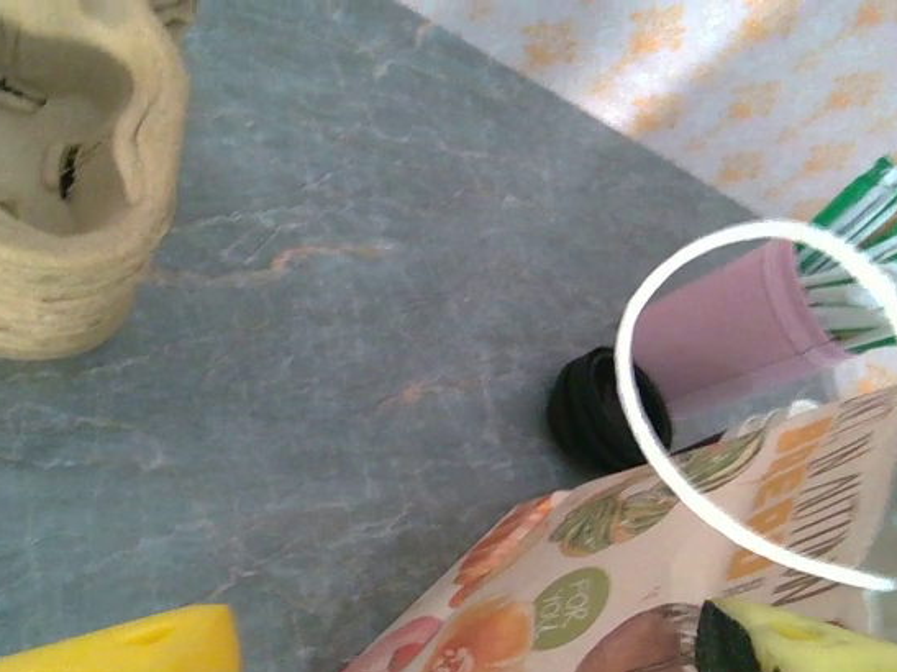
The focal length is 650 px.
> Left of the end effector or right of it, where's the brown cup carrier near (61, 90)?
left
> find the forward offset of the brown cup carrier near (61, 90) from the fingertips along the approach axis
(Unit: mm) Roughly is fine.
about 180 millimeters
